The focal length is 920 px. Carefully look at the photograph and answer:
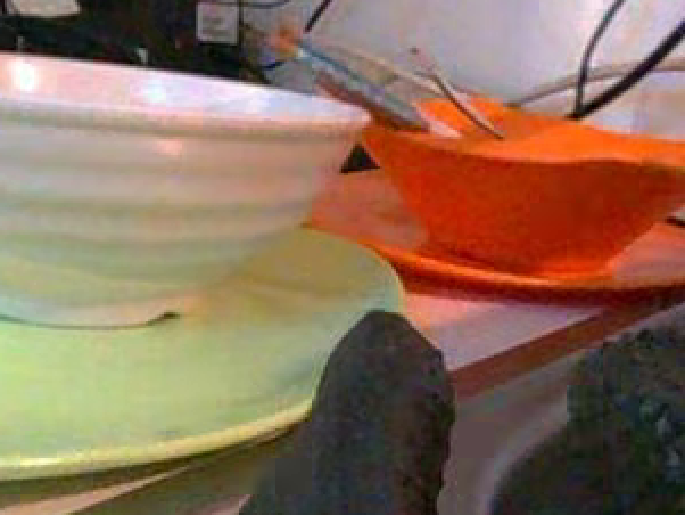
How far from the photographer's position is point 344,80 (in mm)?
331

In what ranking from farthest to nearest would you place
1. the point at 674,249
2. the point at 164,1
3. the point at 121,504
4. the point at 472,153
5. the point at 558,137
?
the point at 164,1, the point at 558,137, the point at 674,249, the point at 472,153, the point at 121,504

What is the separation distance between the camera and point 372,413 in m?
0.081

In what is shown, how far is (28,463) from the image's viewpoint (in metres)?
0.165

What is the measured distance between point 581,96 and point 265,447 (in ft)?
1.326

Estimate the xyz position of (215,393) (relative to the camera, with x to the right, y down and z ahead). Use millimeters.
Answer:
(-30, 33, 227)

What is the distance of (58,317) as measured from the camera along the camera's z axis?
264 mm

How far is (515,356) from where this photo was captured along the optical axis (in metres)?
0.300

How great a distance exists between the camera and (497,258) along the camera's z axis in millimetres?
393

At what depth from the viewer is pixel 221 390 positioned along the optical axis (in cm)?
22.9

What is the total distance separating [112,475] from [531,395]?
131 millimetres

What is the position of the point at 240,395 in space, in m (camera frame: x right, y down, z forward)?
(-0.024, 0.033, 0.224)

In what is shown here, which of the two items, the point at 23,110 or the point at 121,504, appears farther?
the point at 23,110

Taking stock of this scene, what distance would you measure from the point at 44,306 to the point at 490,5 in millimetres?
439

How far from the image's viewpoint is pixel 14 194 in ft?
0.725

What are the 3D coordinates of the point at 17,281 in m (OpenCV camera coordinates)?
(-0.083, 0.006, 0.248)

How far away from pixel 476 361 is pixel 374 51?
0.436 metres

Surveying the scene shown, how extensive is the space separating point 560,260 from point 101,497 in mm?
255

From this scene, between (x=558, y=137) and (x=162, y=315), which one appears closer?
(x=162, y=315)

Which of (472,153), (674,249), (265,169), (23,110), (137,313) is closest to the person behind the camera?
(23,110)

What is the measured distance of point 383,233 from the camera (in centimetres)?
42.8

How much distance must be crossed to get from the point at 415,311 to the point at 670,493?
266 mm

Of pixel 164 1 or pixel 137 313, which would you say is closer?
pixel 137 313
